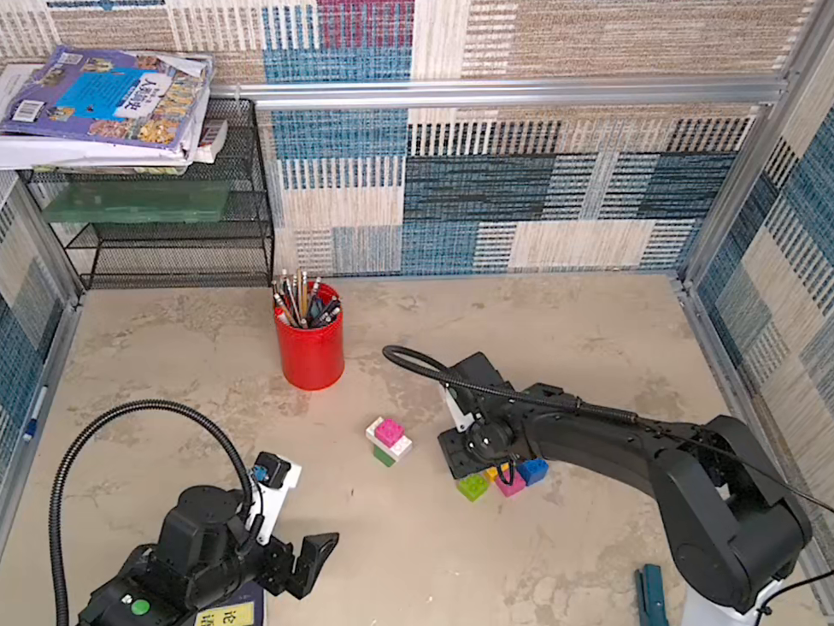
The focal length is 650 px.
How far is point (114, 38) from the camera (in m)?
0.899
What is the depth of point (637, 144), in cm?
106.4
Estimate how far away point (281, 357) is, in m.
1.064
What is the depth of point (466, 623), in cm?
84.6
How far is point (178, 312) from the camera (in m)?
1.191
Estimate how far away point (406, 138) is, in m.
1.052
